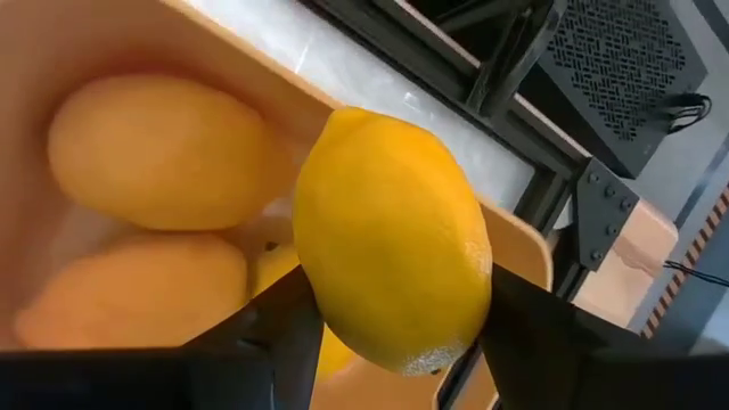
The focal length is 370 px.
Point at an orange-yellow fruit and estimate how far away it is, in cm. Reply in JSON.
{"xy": [168, 157], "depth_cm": 12.6}
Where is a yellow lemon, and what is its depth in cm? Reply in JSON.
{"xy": [391, 238], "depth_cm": 7.6}
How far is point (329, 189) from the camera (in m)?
0.078
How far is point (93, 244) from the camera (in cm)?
16.3
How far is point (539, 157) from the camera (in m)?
0.217
